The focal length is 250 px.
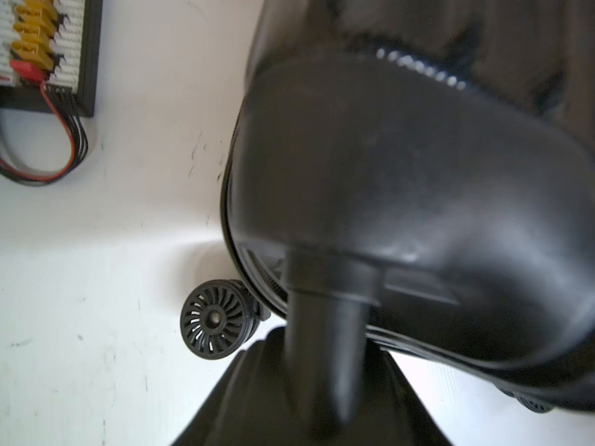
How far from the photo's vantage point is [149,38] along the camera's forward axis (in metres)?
0.241

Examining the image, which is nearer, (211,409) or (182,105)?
(211,409)

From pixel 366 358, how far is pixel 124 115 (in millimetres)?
263

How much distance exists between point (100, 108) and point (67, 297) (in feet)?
0.482

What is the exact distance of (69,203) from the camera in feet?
0.684

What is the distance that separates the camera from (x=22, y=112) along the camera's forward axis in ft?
0.684

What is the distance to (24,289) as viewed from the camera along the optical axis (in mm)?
195

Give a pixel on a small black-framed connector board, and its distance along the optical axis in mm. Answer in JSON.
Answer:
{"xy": [33, 57], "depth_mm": 199}

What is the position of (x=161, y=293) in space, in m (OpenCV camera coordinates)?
(-0.112, 0.054, 0.215)

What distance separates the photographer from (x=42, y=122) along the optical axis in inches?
8.31

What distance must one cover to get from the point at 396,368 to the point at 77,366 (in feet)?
0.775

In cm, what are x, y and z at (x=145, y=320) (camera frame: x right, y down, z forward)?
(-12.2, 7.4, 21.0)

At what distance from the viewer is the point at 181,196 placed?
0.750 ft

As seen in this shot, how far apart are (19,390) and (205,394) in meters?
0.124

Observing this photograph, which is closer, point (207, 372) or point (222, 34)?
point (207, 372)

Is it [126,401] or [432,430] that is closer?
[432,430]

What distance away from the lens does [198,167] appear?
0.772 ft

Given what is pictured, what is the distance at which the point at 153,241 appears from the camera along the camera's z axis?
8.61 inches
